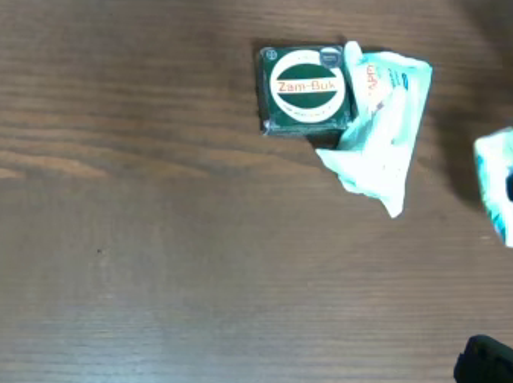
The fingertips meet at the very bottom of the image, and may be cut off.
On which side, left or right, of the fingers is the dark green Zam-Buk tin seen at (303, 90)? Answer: right
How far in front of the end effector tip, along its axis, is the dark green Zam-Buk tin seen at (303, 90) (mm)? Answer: 286 millimetres
